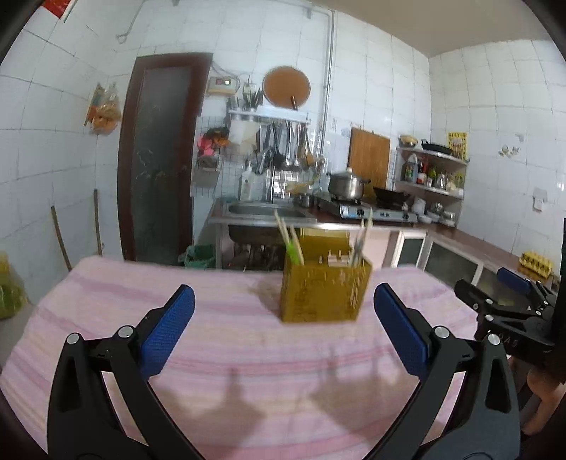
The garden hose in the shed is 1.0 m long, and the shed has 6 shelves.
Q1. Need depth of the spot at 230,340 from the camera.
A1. 31.8 cm

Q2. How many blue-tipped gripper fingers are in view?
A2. Two

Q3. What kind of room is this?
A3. A kitchen

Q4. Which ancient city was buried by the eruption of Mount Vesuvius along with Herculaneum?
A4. Pompeii

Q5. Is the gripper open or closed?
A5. Open

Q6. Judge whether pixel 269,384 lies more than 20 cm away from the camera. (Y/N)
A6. Y

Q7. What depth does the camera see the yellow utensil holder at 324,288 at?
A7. 36.7 cm

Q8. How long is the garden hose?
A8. 1.0 m

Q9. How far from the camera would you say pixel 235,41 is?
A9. 122.2 cm

